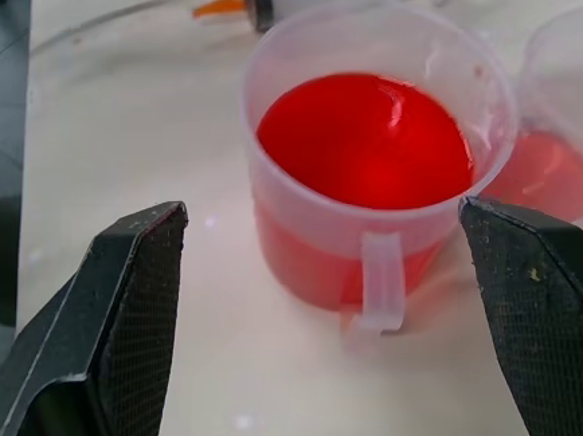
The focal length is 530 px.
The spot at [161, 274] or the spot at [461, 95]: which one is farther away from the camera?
The spot at [461, 95]

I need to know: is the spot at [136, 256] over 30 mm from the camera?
Yes

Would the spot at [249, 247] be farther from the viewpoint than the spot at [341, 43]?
Yes

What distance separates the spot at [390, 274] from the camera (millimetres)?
162 mm

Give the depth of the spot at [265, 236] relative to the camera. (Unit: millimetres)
232 mm

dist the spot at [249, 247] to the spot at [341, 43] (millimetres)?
104 mm

